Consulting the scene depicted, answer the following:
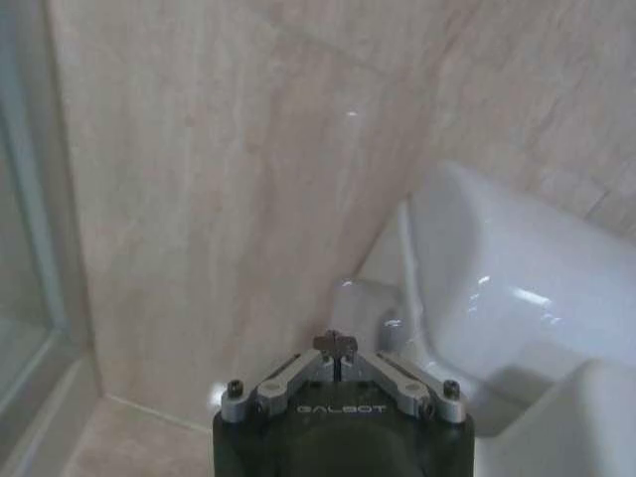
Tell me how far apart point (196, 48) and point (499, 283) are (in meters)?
0.300

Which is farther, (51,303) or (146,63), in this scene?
(51,303)

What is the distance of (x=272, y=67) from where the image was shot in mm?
311

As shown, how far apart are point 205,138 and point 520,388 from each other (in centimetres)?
33.3

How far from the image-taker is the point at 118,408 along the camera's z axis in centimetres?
61.9

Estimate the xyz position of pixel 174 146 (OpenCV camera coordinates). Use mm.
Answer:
(-163, -80, 361)

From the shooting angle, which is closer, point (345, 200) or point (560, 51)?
point (560, 51)

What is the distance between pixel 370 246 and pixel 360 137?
10.5 centimetres

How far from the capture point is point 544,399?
0.157m

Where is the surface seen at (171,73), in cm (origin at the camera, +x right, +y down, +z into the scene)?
(-14.9, -12.7, 32.3)

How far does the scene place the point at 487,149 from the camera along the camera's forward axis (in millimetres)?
322

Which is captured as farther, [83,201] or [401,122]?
[83,201]

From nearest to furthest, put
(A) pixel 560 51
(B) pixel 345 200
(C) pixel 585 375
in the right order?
(C) pixel 585 375 → (A) pixel 560 51 → (B) pixel 345 200

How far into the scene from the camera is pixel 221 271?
43.7 cm

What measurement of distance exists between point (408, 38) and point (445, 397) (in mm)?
247

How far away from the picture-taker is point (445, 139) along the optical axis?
1.062ft

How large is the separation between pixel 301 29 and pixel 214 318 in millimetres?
332

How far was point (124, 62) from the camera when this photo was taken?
0.321 metres

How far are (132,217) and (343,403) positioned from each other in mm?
382

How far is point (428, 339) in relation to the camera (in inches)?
8.35

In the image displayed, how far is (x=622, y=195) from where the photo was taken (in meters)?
0.330

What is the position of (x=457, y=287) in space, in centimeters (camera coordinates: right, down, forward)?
(8.8, 2.2, 20.6)

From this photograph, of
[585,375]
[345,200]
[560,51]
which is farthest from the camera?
[345,200]
